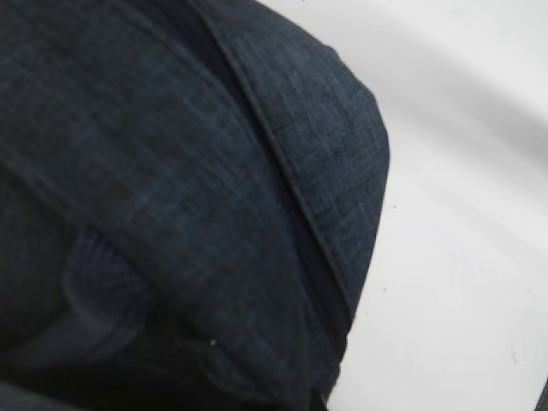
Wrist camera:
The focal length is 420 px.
nearest to cam (the spot at pixel x=541, y=234|the spot at pixel x=369, y=73)	The spot at pixel x=541, y=234.
depth reading for the spot at pixel x=405, y=394	27 cm.
the spot at pixel x=532, y=216 to the spot at pixel x=533, y=342 depth separation	6 cm.
measured depth of the spot at pixel x=535, y=14	50 cm.
depth at the spot at pixel x=396, y=165	36 cm.
point-to-point distance the spot at pixel x=533, y=342–the spot at pixel x=535, y=14	40 cm.
